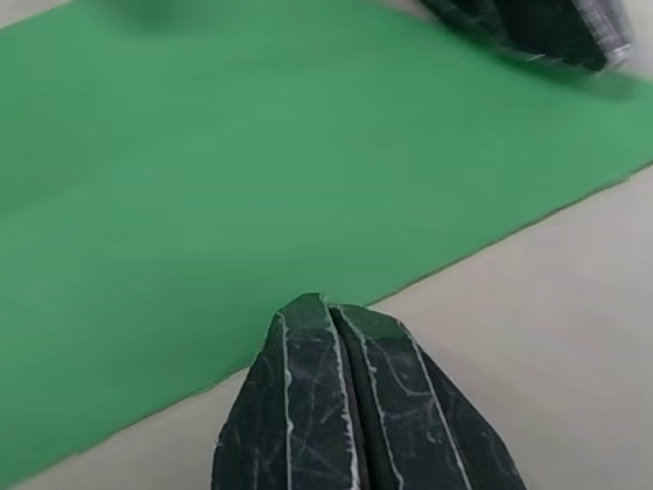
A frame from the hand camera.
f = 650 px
| estimated depth of pixel (x=18, y=40) (cm) | 15.5 |
| pixel (x=522, y=180) camera range (cm) | 12.0 |
| pixel (x=247, y=319) depth (cm) | 10.4 |
| which nearer pixel (x=397, y=362) or pixel (x=171, y=408) | pixel (x=397, y=362) |
| pixel (x=499, y=400) depth estimate (cm) | 10.0 |
| pixel (x=270, y=237) z distance from camera (cm) | 11.3 |
